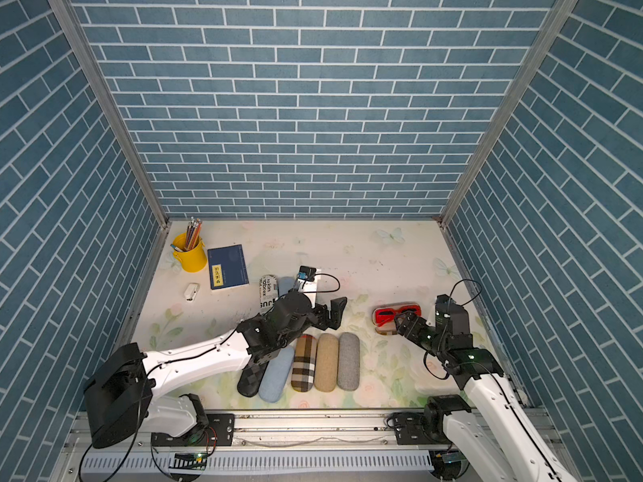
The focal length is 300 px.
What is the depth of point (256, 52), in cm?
79.3
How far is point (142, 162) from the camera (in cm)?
105.4
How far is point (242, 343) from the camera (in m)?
0.55
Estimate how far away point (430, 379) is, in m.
0.84
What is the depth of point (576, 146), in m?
0.70
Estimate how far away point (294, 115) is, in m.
0.93
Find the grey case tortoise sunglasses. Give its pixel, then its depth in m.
(349, 343), 0.868 m
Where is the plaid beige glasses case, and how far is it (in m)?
(304, 364), 0.825 m
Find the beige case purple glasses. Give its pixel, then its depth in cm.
(327, 366), 82.0 cm
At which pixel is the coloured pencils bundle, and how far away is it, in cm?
(193, 229), 98.1 cm
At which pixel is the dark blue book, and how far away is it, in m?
(228, 266), 1.075 m
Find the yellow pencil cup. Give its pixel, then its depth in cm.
(193, 259), 100.4 cm
